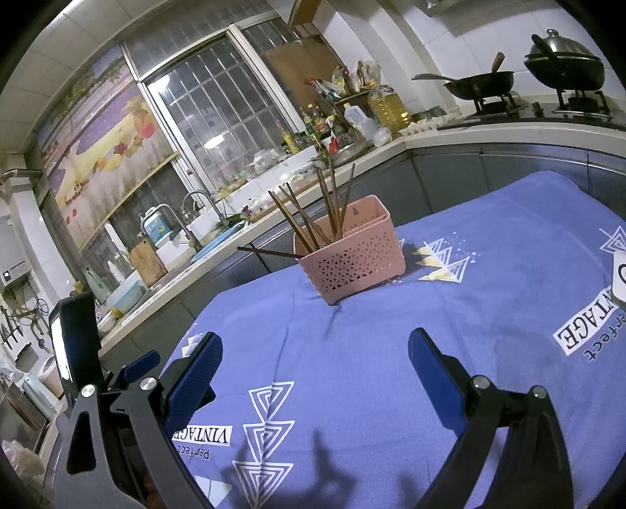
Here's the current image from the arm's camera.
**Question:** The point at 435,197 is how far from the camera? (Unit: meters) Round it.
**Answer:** 0.92 m

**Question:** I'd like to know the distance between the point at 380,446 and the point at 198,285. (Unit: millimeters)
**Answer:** 861 mm

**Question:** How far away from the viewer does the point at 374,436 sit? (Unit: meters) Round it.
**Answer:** 0.20 m

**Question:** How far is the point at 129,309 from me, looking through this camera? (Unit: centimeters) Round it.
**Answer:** 109 cm

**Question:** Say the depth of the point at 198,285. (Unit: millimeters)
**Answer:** 865 mm

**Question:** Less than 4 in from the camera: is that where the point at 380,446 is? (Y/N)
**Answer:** N

